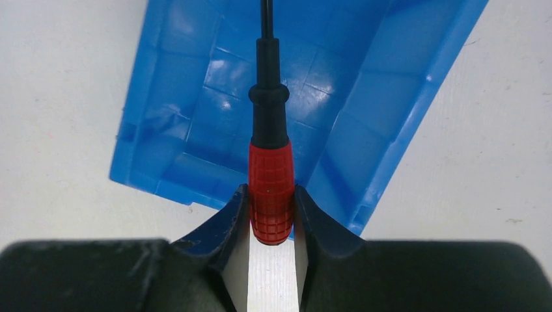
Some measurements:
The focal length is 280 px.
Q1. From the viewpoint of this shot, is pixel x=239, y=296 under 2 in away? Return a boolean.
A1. false

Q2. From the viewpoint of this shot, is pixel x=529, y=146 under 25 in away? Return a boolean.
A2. true

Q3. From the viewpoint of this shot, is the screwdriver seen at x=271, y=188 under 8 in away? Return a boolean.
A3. true

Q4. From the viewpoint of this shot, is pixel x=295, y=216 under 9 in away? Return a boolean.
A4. true

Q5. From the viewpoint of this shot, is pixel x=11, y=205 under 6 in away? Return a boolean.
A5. false

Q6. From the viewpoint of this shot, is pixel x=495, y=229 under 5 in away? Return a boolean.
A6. false

